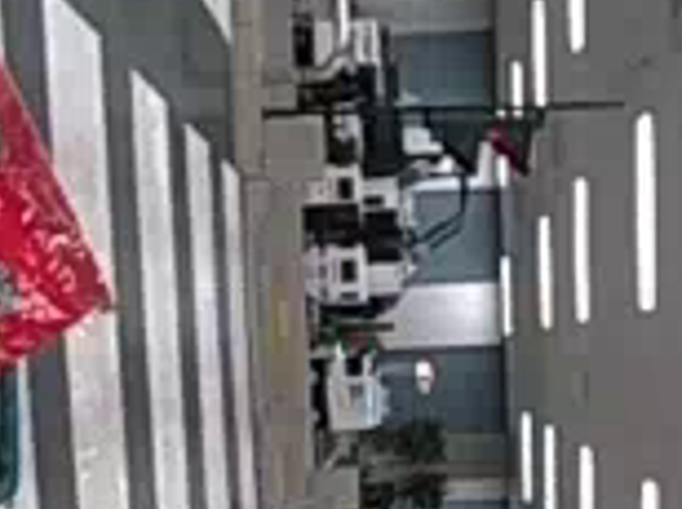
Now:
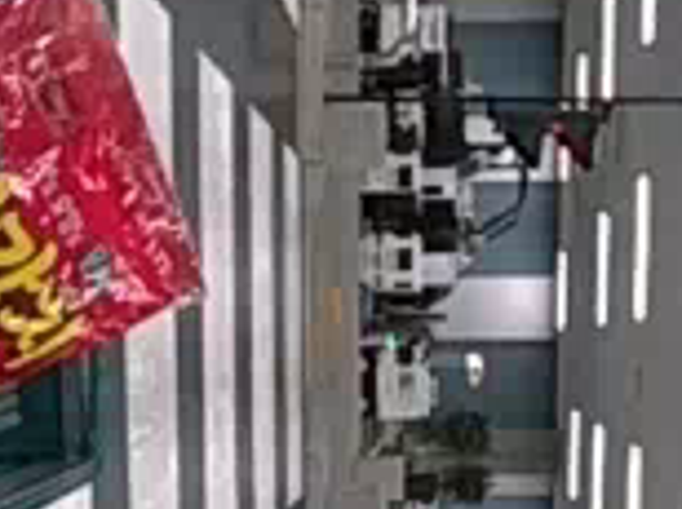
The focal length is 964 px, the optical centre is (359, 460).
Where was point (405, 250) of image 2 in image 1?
[349, 261]
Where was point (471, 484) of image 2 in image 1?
[427, 492]
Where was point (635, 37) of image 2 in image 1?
[565, 43]
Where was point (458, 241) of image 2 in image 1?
[402, 250]
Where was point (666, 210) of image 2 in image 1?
[603, 212]
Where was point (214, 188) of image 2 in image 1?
[153, 207]
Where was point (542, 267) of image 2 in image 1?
[486, 273]
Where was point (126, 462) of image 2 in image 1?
[73, 484]
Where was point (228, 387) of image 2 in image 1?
[175, 405]
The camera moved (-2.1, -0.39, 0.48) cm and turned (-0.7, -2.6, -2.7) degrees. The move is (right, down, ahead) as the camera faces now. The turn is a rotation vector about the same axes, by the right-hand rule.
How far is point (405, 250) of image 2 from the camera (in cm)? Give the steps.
Match in image 1: (349, 261)
Lens distortion: small
Corrected for the turn = (349, 261) rotated by (0.7, 2.6, 2.7) degrees = (402, 249)
Disparity in x = 402 − 405 = -3 px, too small to triangulate
Depth by eye ≈ 913.1 cm
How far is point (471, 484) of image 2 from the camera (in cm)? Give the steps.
Match in image 1: (427, 492)
Lens distortion: small
Corrected for the turn = (427, 492) rotated by (0.7, 2.6, 2.7) degrees = (470, 485)
Disparity in x = 470 − 471 = -1 px, too small to triangulate
Depth by eye ≈ 1393.1 cm
